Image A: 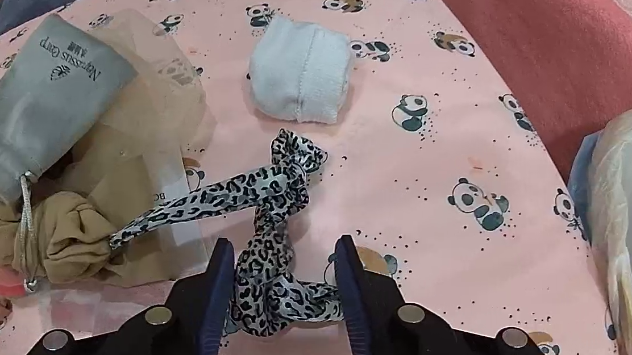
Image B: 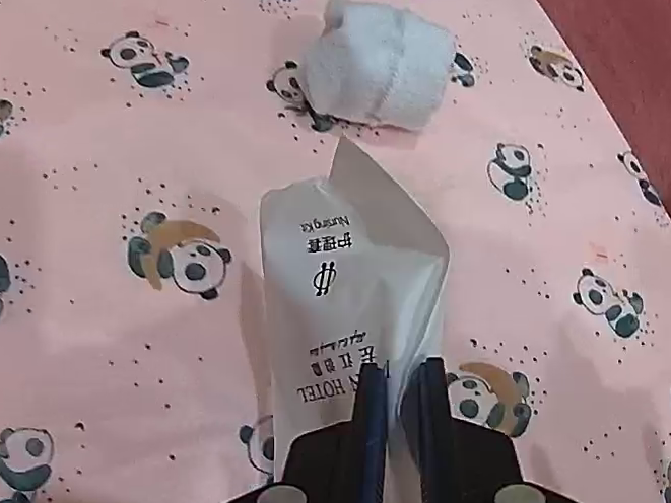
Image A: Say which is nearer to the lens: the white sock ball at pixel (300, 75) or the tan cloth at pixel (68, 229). The tan cloth is closer to the camera.
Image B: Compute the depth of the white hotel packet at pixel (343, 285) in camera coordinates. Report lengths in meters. Close to 0.135m.
